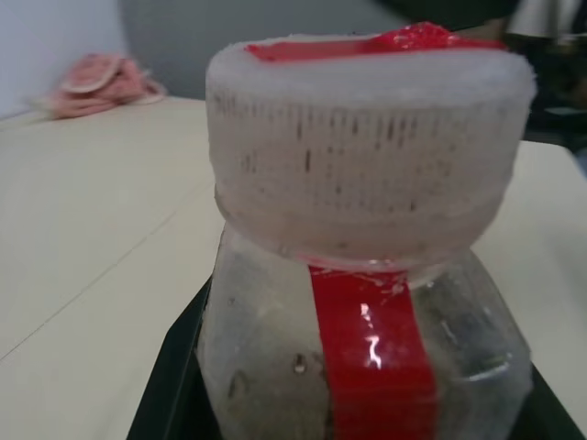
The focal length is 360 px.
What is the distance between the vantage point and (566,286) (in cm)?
25.4

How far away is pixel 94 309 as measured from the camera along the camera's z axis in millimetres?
233

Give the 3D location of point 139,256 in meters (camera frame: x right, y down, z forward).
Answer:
(-0.120, 0.028, 0.280)

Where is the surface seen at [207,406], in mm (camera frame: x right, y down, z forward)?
(-15, 32, 61)

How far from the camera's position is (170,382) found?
6.0cm

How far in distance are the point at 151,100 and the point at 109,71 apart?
0.082m

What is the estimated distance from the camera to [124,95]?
2.084 ft

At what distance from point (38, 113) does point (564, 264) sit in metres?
0.717

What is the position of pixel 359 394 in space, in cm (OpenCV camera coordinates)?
(1.1, 3.0, 6.2)

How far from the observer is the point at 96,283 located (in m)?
0.252

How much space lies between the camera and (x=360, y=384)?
0.062 meters

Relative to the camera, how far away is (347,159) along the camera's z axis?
0.068 m

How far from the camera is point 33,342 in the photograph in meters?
0.209

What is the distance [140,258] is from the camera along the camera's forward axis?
0.908 ft
